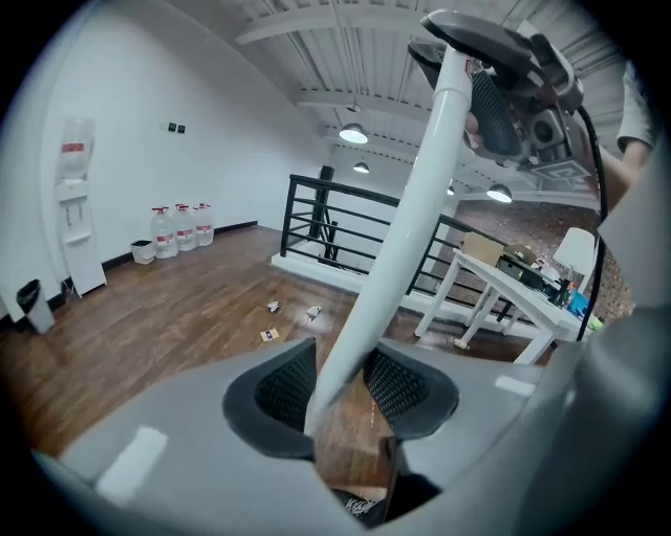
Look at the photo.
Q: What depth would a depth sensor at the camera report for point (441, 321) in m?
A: 1.44 metres
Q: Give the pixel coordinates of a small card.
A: (269, 336)
